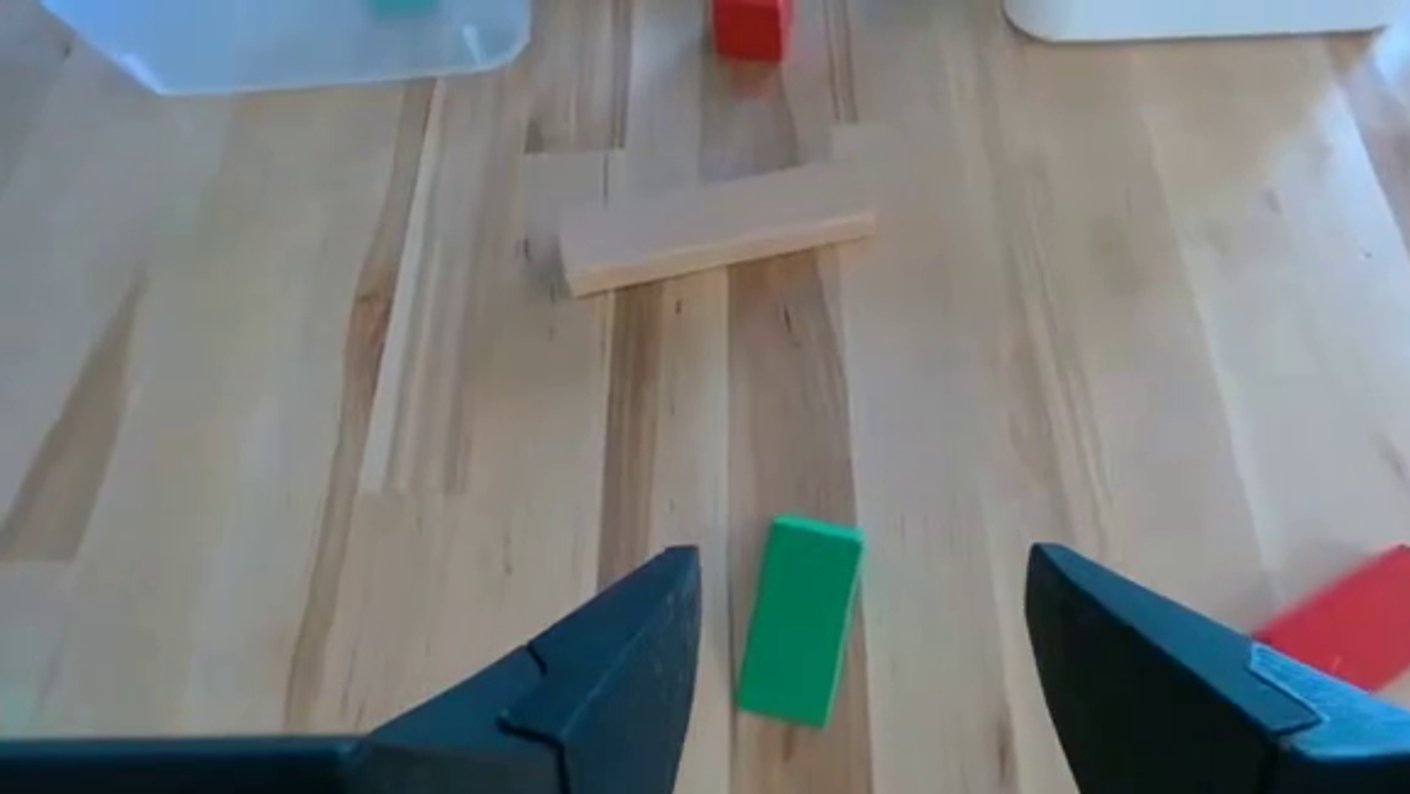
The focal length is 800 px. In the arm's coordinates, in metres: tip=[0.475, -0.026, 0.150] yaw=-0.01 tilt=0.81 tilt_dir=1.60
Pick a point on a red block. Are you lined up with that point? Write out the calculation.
Red block: pixel (1381, 621)
Where the gripper would land, going straight down: (848, 715)
Gap right in the image ≈ 0.166 m
Gap up in the image ≈ 0.026 m
Image right, in the arm's axes = (cos(yaw), sin(yaw)) = (cos(-0.01), sin(-0.01)) = (1.000, -0.010)
Image up, in the arm's axes = (-sin(yaw), cos(yaw)) = (0.010, 1.000)
Move = gap right * image right + gap up * image up = 0.166 * (1.000, -0.010) + 0.026 * (0.010, 1.000) = (0.166, 0.024) m
Goal = tip + move = (0.475, -0.026) + (0.166, 0.024) = (0.641, -0.002) m
Length of the move = sqrt(0.166^2 + 0.024^2) = 0.168 m
Lined up (within 0.02 m)? 0.168 >= 0.02, so no
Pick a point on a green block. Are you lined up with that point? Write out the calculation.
Green block: pixel (795, 651)
Where the gripper would land, going straight down: (848, 715)
Gap right in the image ≈ -0.016 m
Gap up in the image ≈ 0.018 m
Image right, in the arm's axes = (cos(yaw), sin(yaw)) = (cos(-0.01), sin(-0.01)) = (1.000, -0.010)
Image up, in the arm's axes = (-sin(yaw), cos(yaw)) = (0.010, 1.000)
Move = gap right * image right + gap up * image up = -0.016 * (1.000, -0.010) + 0.018 * (0.010, 1.000) = (-0.016, 0.018) m
Goal = tip + move = (0.475, -0.026) + (-0.016, 0.018) = (0.459, -0.008) m
Length of the move = sqrt((-0.016)^2 + 0.018^2) = 0.024 m
Lined up (within 0.02 m)? 0.024 >= 0.02, so no
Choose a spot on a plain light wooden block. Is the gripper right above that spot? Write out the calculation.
Plain light wooden block: pixel (665, 235)
Where the gripper would land, going straight down: (848, 715)
Gap right in the image ≈ -0.068 m
Gap up in the image ≈ 0.173 m
Image right, in the arm's axes = (cos(yaw), sin(yaw)) = (cos(-0.01), sin(-0.01)) = (1.000, -0.010)
Image up, in the arm's axes = (-sin(yaw), cos(yaw)) = (0.010, 1.000)
Move = gap right * image right + gap up * image up = -0.068 * (1.000, -0.010) + 0.173 * (0.010, 1.000) = (-0.066, 0.174) m
Goal = tip + move = (0.475, -0.026) + (-0.066, 0.174) = (0.409, 0.148) m
Length of the move = sqrt((-0.066)^2 + 0.174^2) = 0.186 m
Lined up (within 0.02 m)? 0.186 >= 0.02, so no
